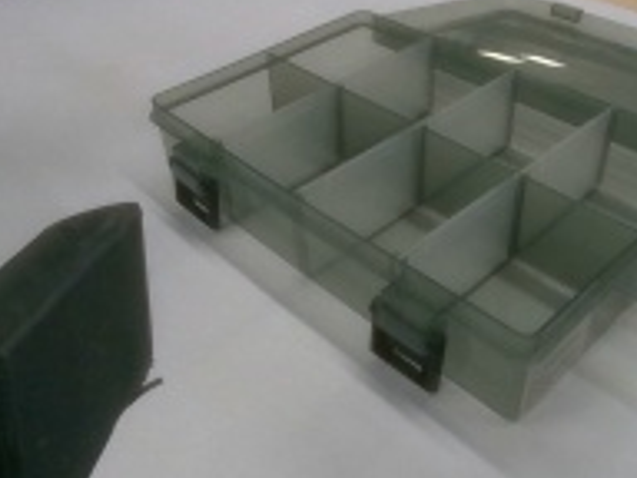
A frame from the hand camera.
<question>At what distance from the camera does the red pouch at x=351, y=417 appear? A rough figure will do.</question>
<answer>This image doesn't seem to have a red pouch in it.</answer>
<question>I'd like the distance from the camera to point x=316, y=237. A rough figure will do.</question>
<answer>25 cm</answer>
